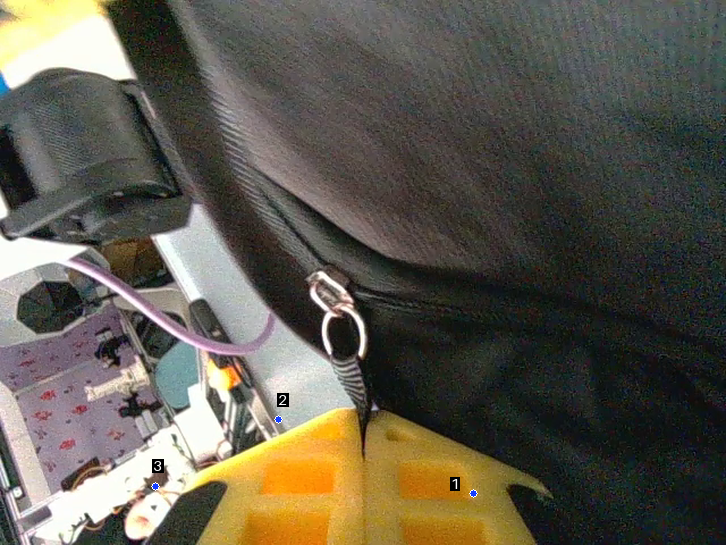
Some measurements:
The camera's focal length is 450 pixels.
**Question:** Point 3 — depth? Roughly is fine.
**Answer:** 84 cm

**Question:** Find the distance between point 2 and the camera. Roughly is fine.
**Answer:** 59 cm

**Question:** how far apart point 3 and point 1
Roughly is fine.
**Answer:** 96 cm

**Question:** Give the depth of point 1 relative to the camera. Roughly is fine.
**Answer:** 6 cm

